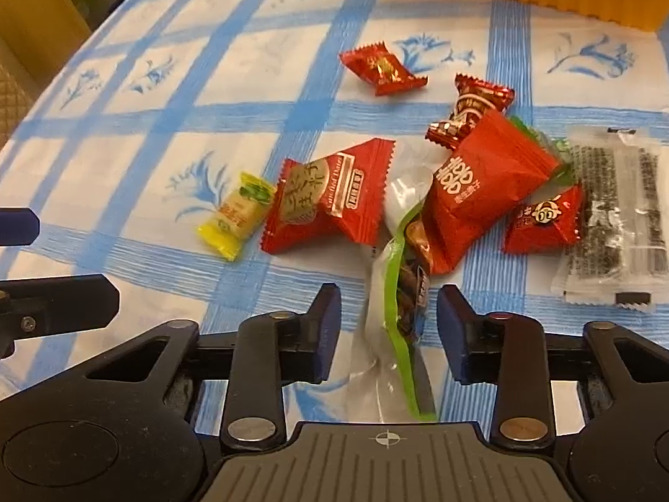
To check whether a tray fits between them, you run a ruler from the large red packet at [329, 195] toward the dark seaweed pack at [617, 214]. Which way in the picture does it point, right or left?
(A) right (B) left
(A)
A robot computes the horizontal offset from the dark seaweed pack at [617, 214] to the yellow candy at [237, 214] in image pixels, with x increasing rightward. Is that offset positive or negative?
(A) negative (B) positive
(A)
